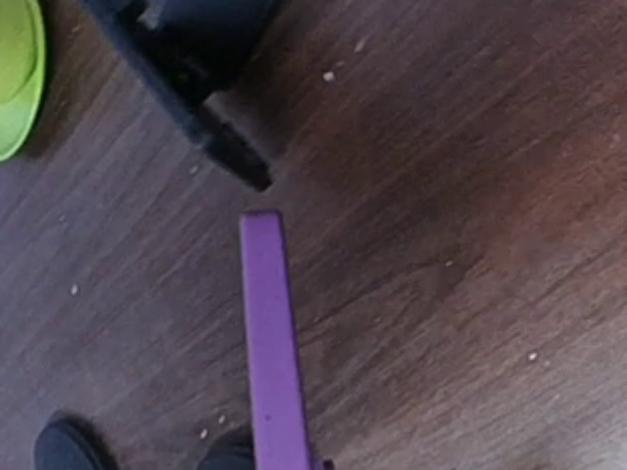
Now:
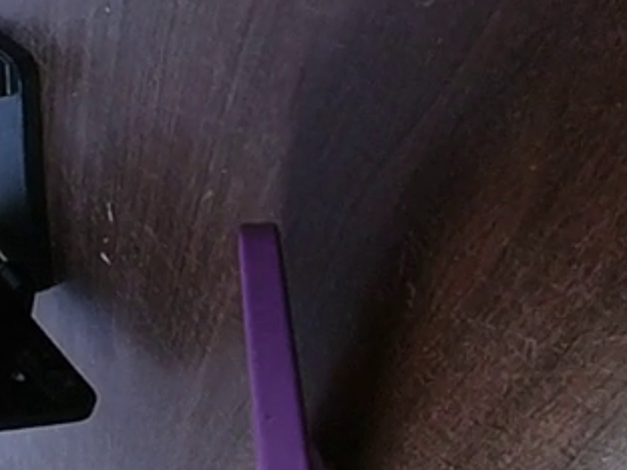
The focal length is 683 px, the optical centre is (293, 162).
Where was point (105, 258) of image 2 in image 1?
[329, 76]
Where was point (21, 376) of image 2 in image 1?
[229, 138]
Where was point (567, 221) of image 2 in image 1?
out of view
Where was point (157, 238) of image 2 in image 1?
[408, 71]
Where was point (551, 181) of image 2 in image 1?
out of view
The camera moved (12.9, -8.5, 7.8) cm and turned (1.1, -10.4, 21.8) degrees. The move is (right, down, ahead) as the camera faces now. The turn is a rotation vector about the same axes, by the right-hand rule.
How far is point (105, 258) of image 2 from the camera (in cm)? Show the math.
Match in image 1: (329, 76)
Lens distortion: small
Corrected for the turn = (329, 76) rotated by (-1.1, 10.4, -21.8) degrees = (419, 56)
Shift in x = 419 - 105 = 314 px
Pixels from centre = 419 - 293 = 126 px
Depth = (focal length * move right - pixels from centre * move ahead) / shift = (683 * 12.9 - 126 * 7.8) / 314 = (8810.7 - 982.8) / 314 = 7827.9 / 314 = 24.9 cm
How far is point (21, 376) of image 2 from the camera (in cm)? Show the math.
Match in image 1: (229, 138)
Lens distortion: too large to triangulate
Estimated depth ≈ 23.7 cm
